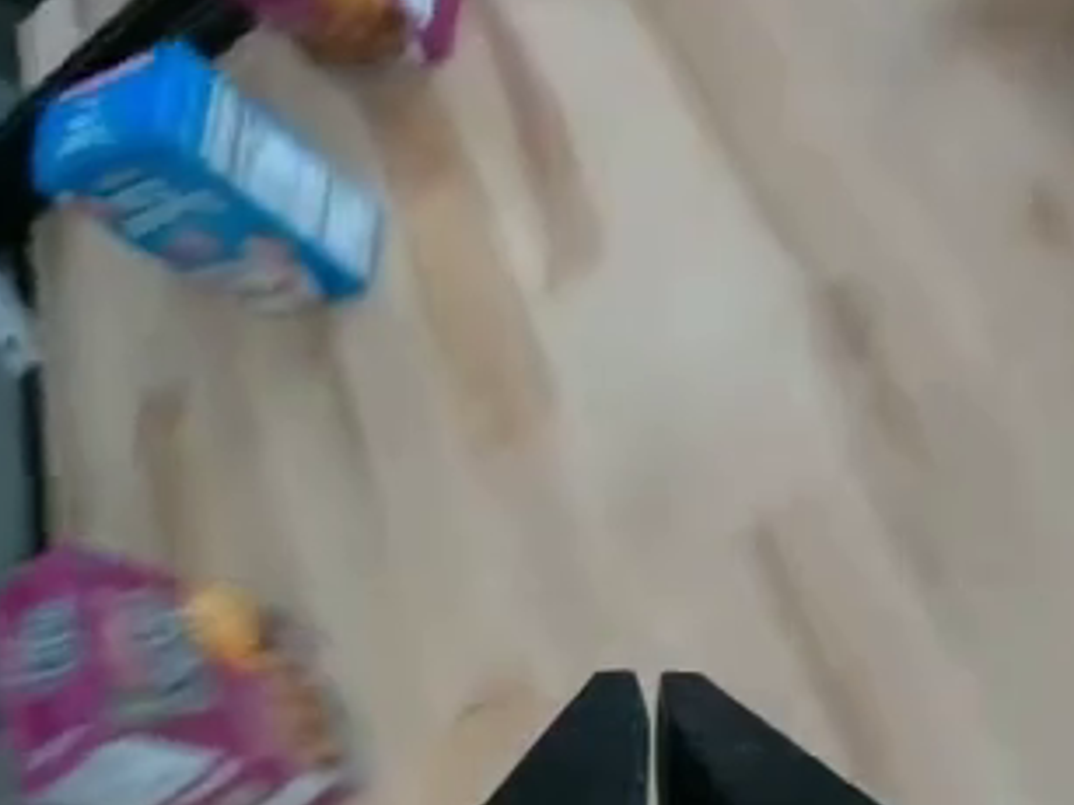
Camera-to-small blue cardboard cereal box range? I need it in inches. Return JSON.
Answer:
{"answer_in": 16.3}
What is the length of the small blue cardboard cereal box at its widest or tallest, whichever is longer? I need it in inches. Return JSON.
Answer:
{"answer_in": 5.3}
